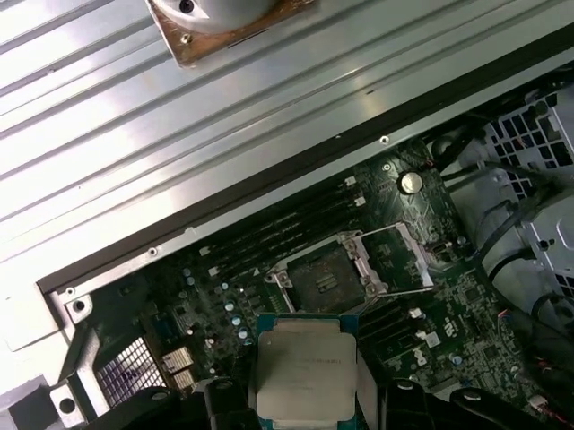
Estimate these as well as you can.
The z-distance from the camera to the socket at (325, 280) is three hundred thirty-seven millimetres.
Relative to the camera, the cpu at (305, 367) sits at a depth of one hundred fifty-one millimetres.
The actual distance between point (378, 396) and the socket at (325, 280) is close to two hundred twenty-three millimetres.
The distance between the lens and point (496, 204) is three hundred fifty-four millimetres.
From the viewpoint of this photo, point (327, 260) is three hundred thirty-seven millimetres away.
